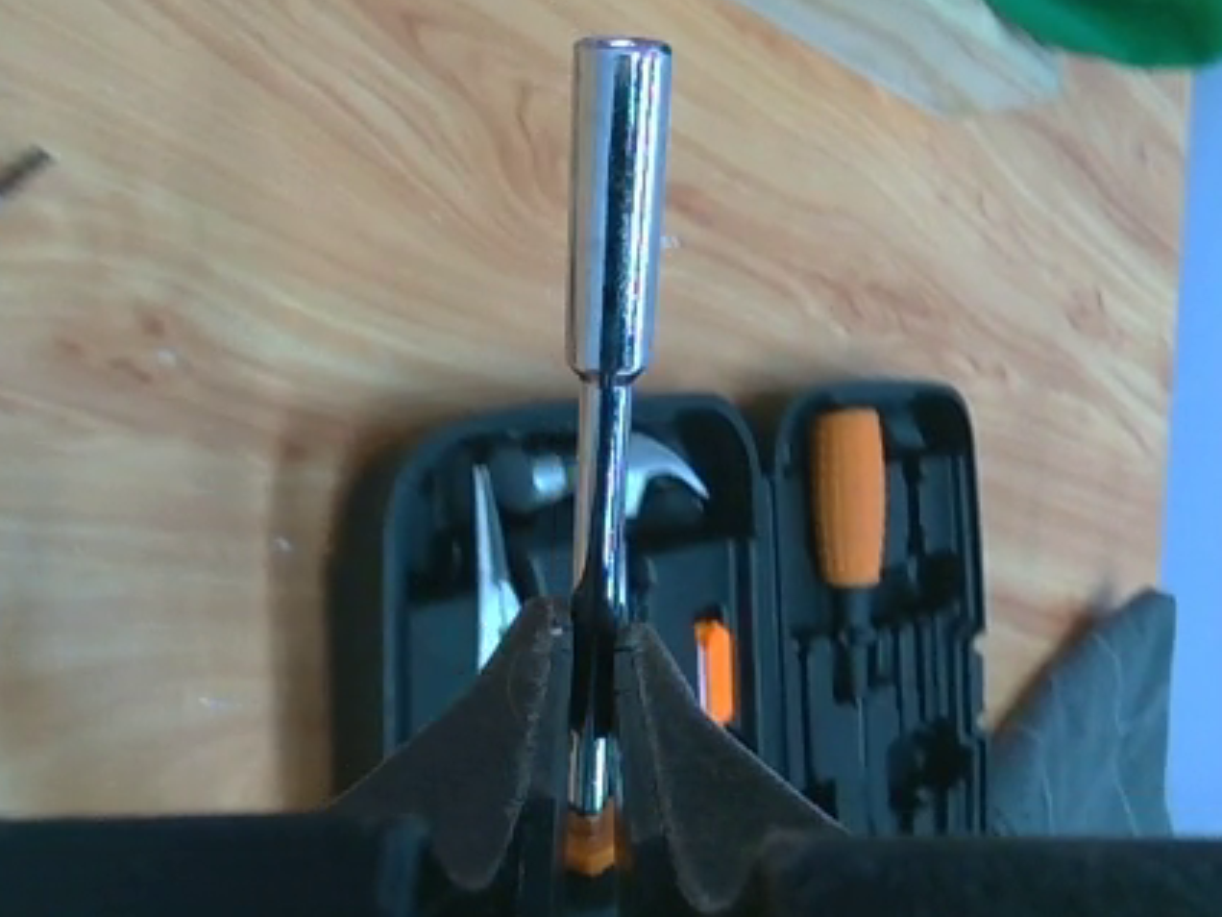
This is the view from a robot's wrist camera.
**Can you confirm whether the orange ribbed handle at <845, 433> is narrower than 1 cm? Write 1 for yes and 0 for no.**
0

**where is the black tool case at <730, 560> relative to the orange ribbed handle at <845, 433> in camera left/right, up/down, forward/back terms? [centimetres]**
Left: 4.7 cm; down: 4.2 cm; back: 4.9 cm

